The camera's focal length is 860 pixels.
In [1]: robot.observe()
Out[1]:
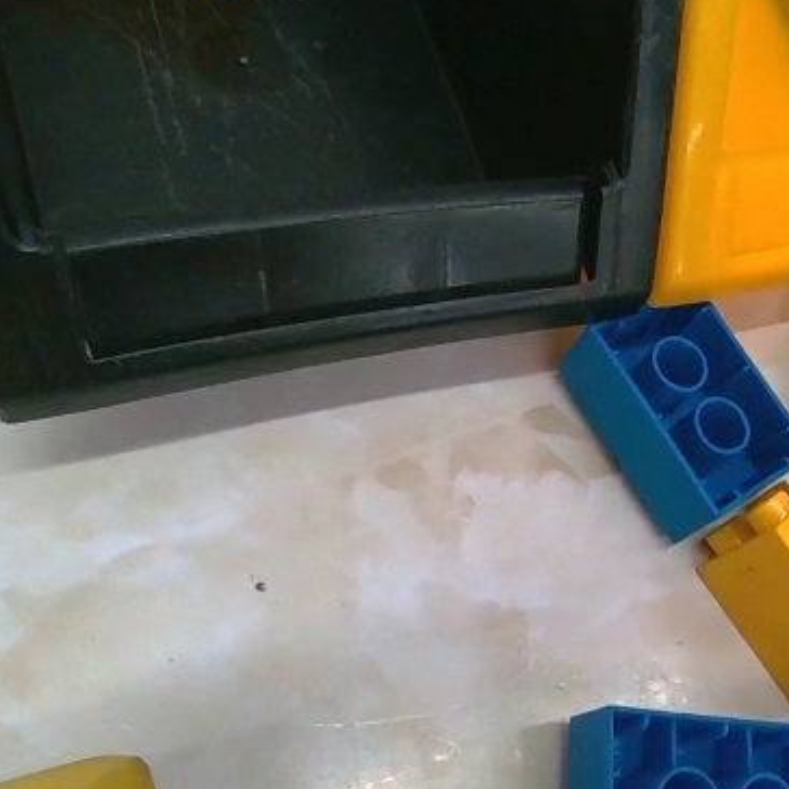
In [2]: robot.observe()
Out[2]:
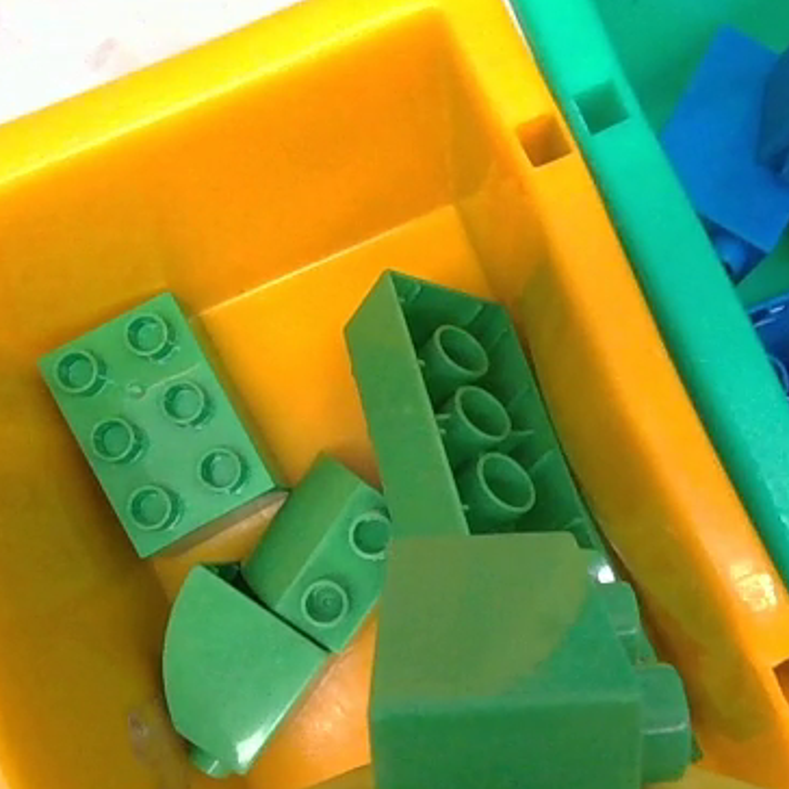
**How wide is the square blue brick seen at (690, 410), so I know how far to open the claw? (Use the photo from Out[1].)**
about 3.7 cm

